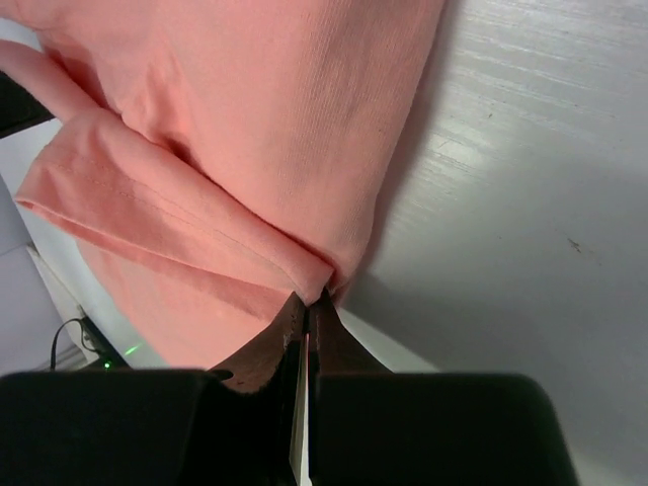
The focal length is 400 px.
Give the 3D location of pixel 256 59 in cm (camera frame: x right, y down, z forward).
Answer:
(-1.8, -4.9, 10.4)

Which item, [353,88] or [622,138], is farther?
[353,88]

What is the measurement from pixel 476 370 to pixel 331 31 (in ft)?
0.32

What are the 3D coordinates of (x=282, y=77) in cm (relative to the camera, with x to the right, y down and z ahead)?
(-1.1, -4.3, 10.1)

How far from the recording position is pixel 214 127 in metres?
0.13

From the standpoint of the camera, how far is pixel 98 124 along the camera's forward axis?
17.6cm

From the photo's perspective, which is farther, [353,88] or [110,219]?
[110,219]

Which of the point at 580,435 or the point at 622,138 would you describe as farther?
the point at 580,435

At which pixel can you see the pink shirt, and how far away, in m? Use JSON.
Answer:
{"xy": [253, 122], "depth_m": 0.117}

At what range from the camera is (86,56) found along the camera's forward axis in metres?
0.17

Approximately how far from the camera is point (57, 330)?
0.81 m

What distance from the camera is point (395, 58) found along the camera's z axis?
0.09 metres

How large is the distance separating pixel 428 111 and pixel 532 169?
2.5 cm

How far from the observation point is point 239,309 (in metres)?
0.16

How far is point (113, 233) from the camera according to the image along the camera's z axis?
0.580 ft

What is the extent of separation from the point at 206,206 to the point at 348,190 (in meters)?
0.06

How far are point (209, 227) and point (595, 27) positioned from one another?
128 millimetres

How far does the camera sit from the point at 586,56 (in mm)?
66
